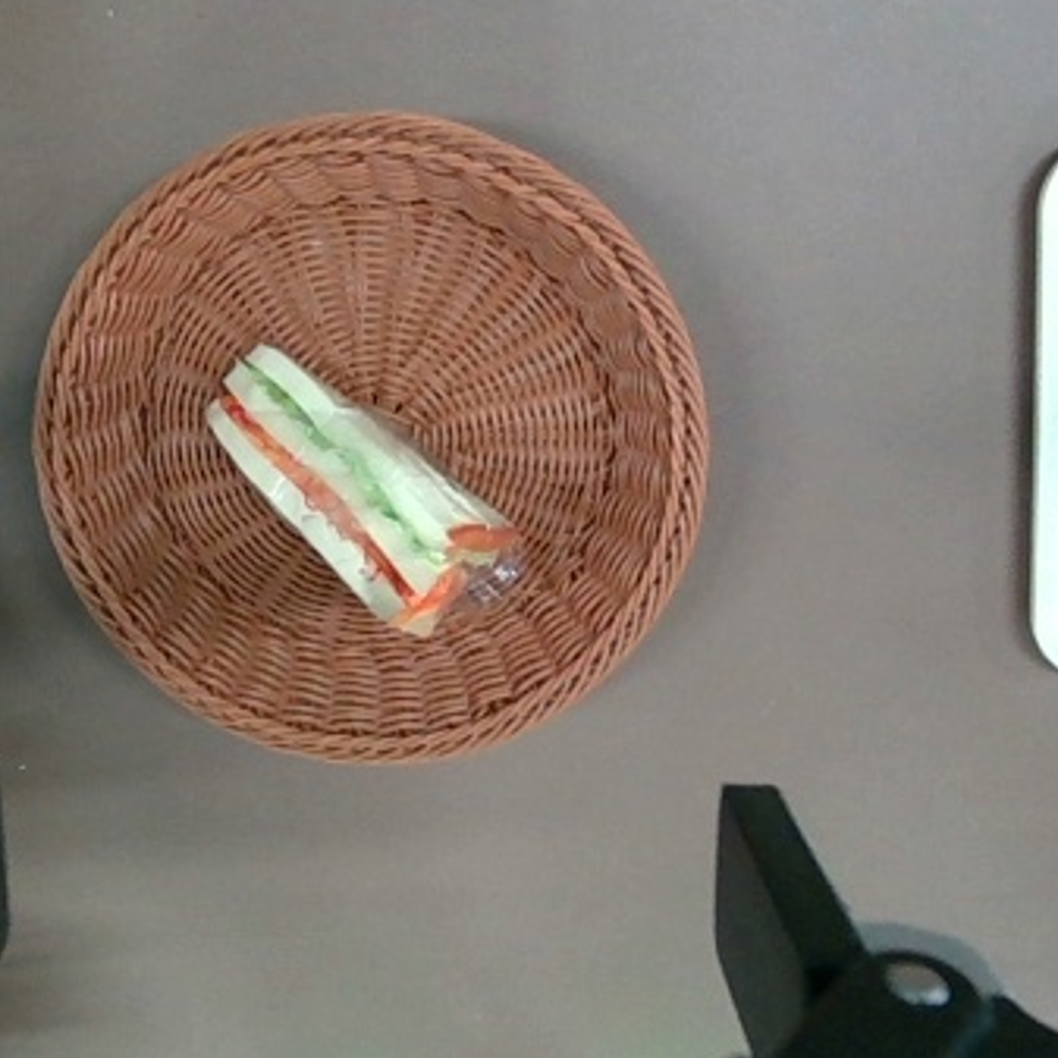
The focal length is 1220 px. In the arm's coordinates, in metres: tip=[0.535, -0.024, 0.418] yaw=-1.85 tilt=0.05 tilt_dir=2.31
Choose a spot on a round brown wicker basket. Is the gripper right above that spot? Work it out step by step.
Round brown wicker basket: at (406, 252)
Going straight down, the gripper lands at: (453, 340)
Offset right in the image: about -0.021 m
Offset up in the image: about 0.040 m
Image right, in the arm's axes = (cos(yaw), sin(yaw)) = (cos(-1.85), sin(-1.85)) = (-0.276, -0.961)
Image up, in the arm's axes = (-sin(yaw), cos(yaw)) = (0.961, -0.276)
Move = offset right * image right + offset up * image up = -0.021 * (-0.276, -0.961) + 0.040 * (0.961, -0.276) = (0.044, 0.009) m
New position = tip + move = (0.535, -0.024) + (0.044, 0.009) = (0.579, -0.015) m
Distance to move = sqrt(0.044^2 + 0.009^2) = 0.045 m
Lined up (within 0.02 m)? 0.045 >= 0.02, so no
